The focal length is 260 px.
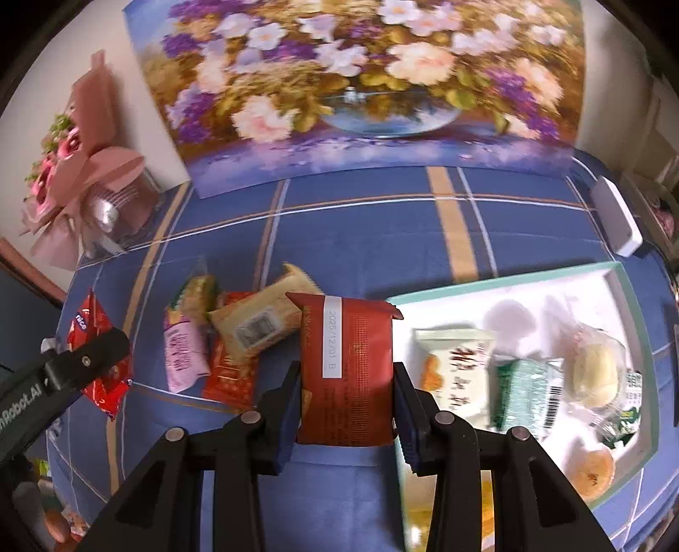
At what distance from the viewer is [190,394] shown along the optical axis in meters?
0.227

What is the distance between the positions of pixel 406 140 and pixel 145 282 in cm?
42.3

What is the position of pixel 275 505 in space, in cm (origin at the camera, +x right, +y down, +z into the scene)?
(-6.0, 18.0, 16.9)

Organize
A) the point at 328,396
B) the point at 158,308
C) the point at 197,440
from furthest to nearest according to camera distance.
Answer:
the point at 158,308, the point at 328,396, the point at 197,440

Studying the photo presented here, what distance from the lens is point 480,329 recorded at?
0.191 metres

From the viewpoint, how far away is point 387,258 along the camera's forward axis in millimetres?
255

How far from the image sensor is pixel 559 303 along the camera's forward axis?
197mm

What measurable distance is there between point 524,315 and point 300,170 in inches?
12.86

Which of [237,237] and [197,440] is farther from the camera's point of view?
[237,237]

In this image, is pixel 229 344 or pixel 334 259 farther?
pixel 334 259

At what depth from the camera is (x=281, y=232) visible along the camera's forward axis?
296mm

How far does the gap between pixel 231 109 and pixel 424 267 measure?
310mm

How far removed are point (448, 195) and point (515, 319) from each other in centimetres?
16.5

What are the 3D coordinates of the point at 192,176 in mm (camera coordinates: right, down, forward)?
(-240, -195, 330)

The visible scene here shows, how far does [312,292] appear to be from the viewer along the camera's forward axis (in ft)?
0.740

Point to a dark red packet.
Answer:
[346, 370]

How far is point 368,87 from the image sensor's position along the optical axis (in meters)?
0.227

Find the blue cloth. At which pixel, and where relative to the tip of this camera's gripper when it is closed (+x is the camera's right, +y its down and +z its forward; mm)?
(365, 229), offset (23, -111, 146)

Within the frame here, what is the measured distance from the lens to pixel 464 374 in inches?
6.85

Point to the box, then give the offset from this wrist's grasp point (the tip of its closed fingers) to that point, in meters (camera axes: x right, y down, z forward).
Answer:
(501, 285), offset (0.137, -0.048, 0.069)
